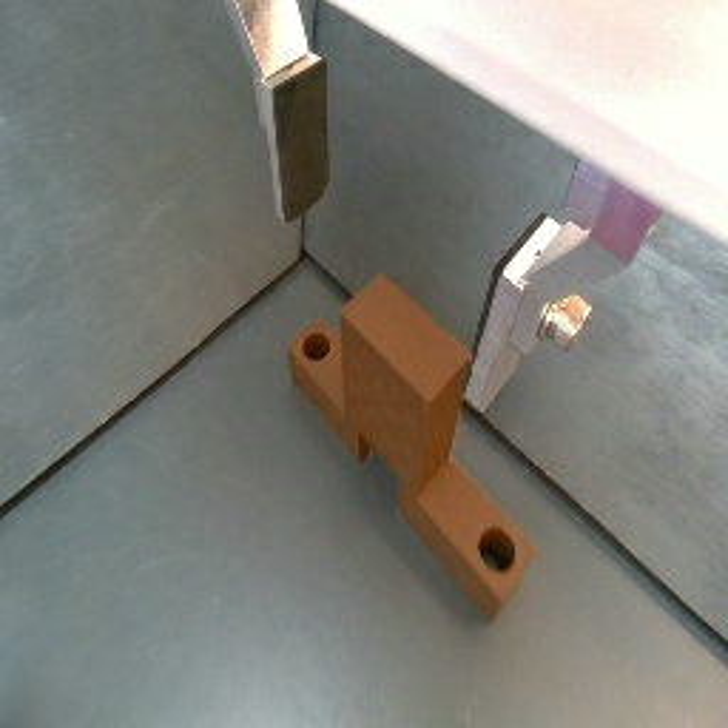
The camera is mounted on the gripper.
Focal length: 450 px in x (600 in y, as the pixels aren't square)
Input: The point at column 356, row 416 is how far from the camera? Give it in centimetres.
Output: It's roughly 26 centimetres from the lens.
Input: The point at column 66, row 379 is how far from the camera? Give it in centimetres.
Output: It's roughly 29 centimetres from the lens.
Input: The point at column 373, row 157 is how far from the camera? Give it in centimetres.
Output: It's roughly 35 centimetres from the lens.
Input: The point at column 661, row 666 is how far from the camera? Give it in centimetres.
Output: It's roughly 23 centimetres from the lens.
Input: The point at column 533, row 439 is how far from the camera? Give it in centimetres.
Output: It's roughly 28 centimetres from the lens.
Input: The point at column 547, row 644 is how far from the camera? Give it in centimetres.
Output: It's roughly 24 centimetres from the lens.
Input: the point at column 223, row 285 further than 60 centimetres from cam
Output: No
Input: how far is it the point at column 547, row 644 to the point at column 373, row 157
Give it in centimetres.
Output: It's about 28 centimetres.
